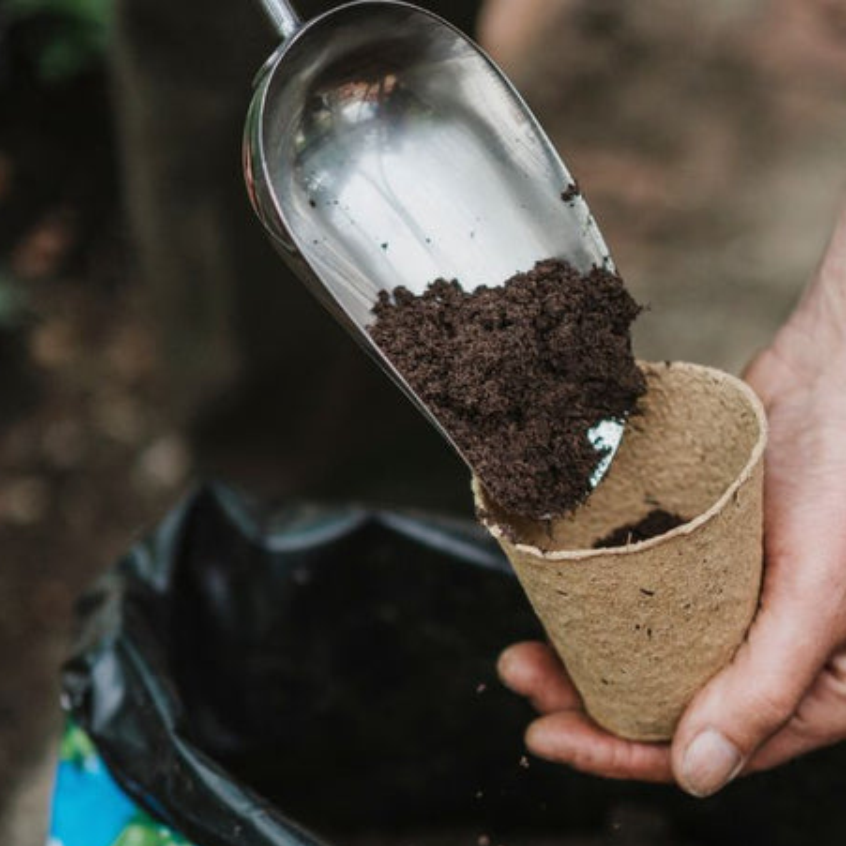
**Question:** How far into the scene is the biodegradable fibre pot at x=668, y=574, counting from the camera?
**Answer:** 721 millimetres

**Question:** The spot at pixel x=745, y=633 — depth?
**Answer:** 765 millimetres

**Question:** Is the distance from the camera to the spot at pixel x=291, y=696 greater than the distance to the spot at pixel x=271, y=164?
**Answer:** yes

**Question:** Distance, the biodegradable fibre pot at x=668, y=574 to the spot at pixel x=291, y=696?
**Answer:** 213 millimetres

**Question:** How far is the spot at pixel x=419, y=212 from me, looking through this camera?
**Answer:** 763 millimetres

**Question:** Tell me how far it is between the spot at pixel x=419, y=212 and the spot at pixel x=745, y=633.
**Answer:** 146 millimetres

